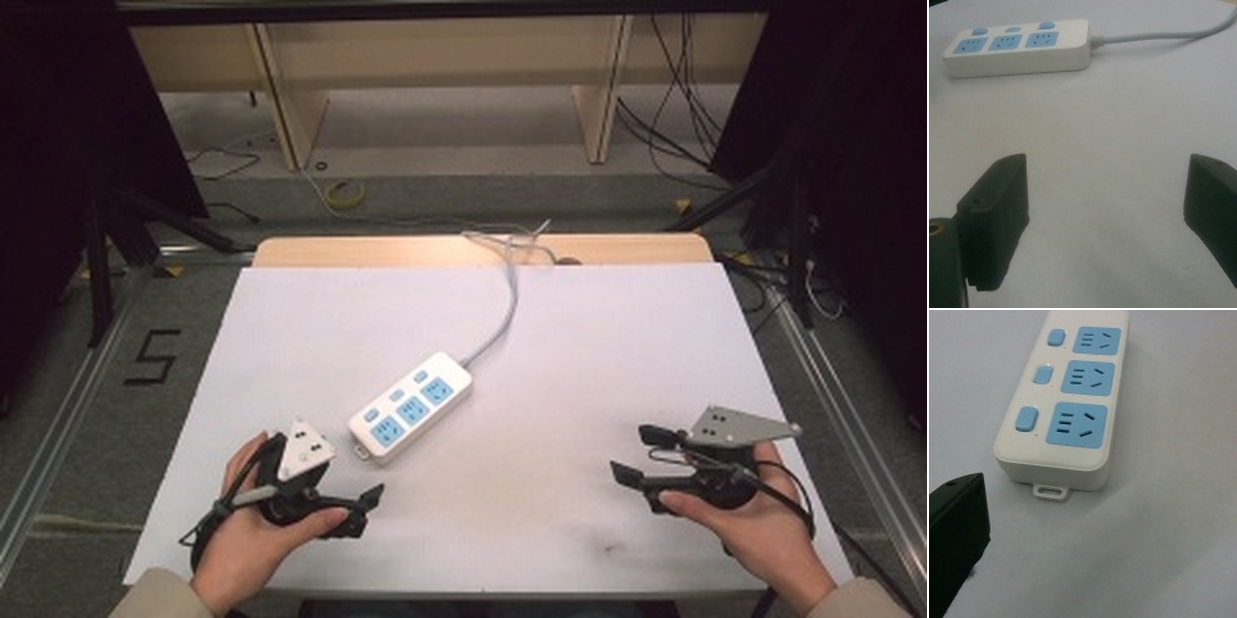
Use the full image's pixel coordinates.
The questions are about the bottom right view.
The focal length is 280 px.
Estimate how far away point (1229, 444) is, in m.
0.200
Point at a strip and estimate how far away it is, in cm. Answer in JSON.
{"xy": [1063, 406], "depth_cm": 18.8}
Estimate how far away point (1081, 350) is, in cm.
21.5
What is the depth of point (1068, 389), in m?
0.196
